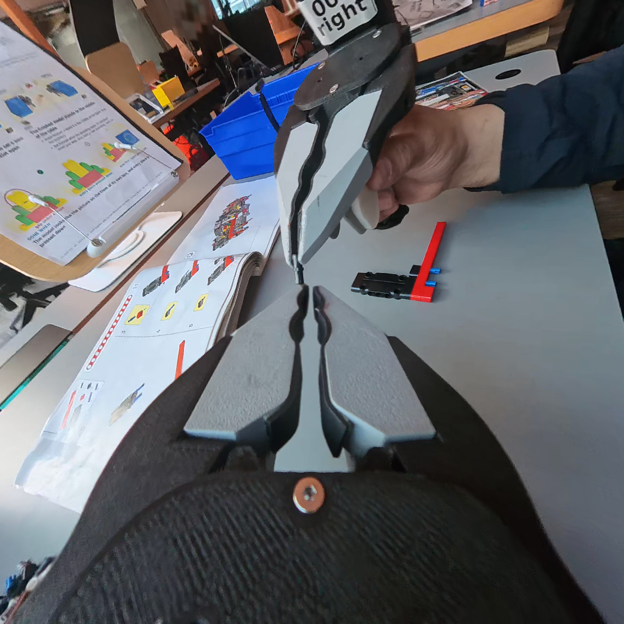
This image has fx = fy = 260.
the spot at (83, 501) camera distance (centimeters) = 21.2
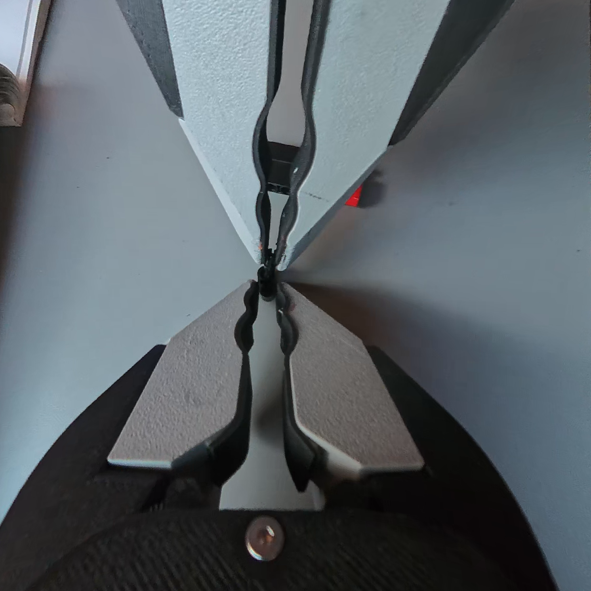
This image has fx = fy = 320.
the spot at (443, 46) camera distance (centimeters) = 7.9
